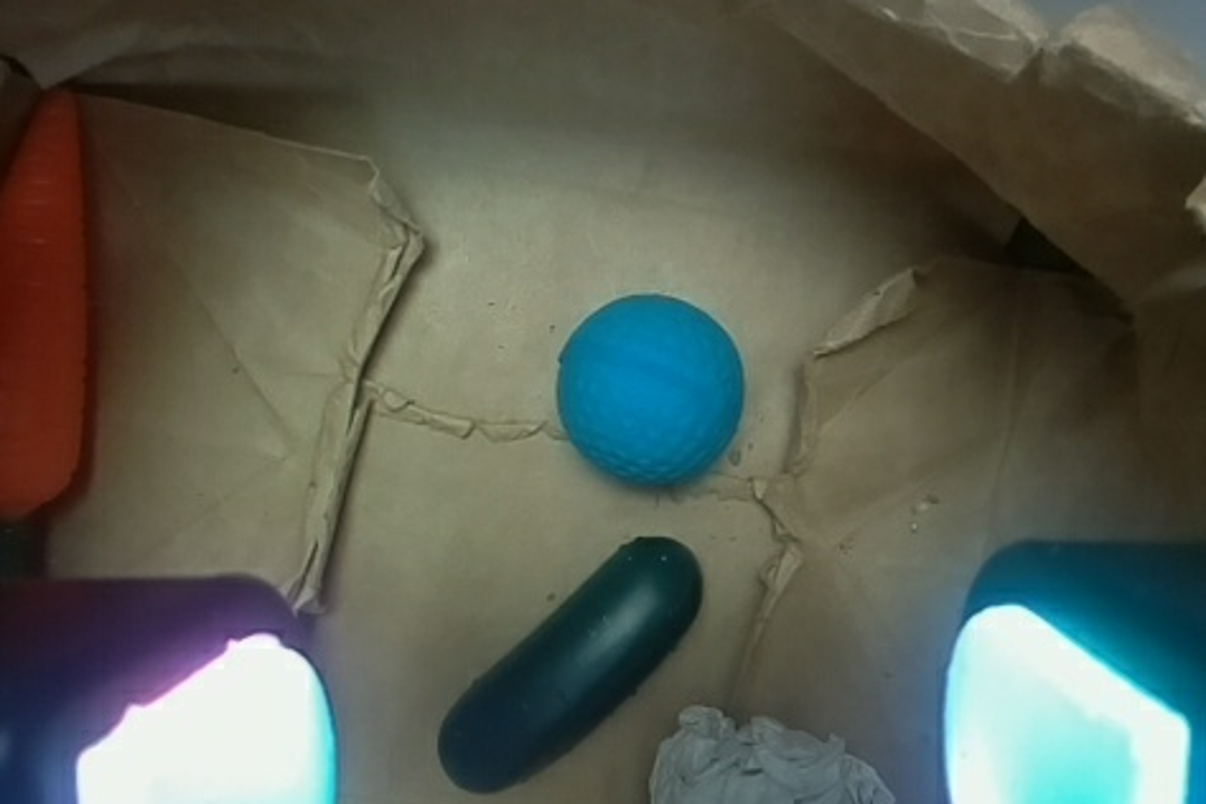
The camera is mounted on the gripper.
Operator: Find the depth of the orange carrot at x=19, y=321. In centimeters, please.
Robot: 18.4 cm
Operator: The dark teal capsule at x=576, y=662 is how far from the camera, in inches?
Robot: 7.3 in
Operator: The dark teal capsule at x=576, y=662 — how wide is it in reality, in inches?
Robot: 1.0 in
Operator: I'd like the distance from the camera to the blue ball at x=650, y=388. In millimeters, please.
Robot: 171 mm
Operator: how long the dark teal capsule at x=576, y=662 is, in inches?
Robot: 3.0 in
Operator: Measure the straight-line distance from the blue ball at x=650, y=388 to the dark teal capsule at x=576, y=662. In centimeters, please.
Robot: 6.6 cm
